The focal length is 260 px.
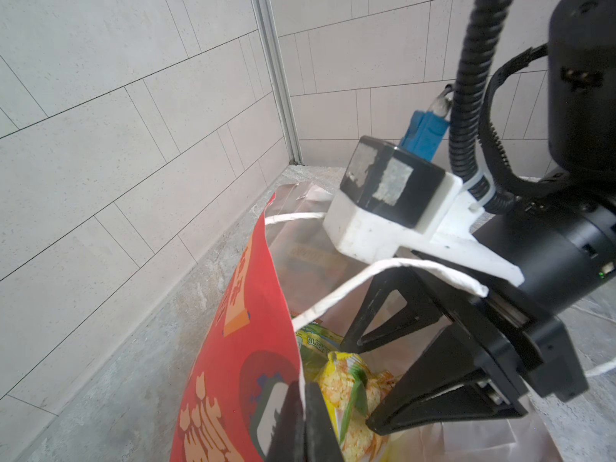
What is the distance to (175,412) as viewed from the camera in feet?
1.155

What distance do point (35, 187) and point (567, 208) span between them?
56.4 centimetres

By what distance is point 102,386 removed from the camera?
403 millimetres

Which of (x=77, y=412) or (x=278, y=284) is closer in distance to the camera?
(x=278, y=284)

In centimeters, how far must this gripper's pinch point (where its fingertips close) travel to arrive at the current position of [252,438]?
3.9

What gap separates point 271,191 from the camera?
29.18 inches

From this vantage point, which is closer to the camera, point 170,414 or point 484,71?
point 484,71

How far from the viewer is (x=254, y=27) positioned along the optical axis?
2.188 ft

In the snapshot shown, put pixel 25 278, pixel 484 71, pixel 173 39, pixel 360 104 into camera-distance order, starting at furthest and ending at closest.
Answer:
pixel 360 104 > pixel 173 39 > pixel 25 278 > pixel 484 71

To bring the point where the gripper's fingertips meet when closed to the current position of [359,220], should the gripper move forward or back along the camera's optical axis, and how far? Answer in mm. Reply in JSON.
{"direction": "forward", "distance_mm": 20}

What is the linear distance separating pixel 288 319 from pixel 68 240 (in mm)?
474

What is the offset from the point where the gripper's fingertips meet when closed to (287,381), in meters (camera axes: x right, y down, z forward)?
(-0.004, -0.003, 0.003)

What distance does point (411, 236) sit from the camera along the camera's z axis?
4.51 inches

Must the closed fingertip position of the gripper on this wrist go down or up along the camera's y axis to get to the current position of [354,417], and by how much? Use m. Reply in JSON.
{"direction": "down", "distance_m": 0.068}

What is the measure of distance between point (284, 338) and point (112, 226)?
1.594 ft

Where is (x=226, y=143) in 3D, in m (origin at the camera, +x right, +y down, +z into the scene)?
(-0.203, -0.199, 0.638)

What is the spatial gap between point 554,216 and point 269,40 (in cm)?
75.9

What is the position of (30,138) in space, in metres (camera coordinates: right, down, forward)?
(-0.378, -0.119, 0.346)

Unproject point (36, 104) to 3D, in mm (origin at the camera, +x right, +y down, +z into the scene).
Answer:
(-368, -160, 347)

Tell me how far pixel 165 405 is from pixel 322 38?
79.5cm

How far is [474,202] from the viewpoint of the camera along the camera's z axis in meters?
0.125

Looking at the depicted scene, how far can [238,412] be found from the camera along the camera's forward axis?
0.116m

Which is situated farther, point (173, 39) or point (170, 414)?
point (173, 39)

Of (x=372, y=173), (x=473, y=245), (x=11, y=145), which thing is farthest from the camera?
(x=11, y=145)

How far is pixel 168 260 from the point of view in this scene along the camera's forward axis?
1.777ft

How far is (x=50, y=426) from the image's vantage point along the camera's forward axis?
1.214ft

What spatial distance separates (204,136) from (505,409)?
2.064 feet
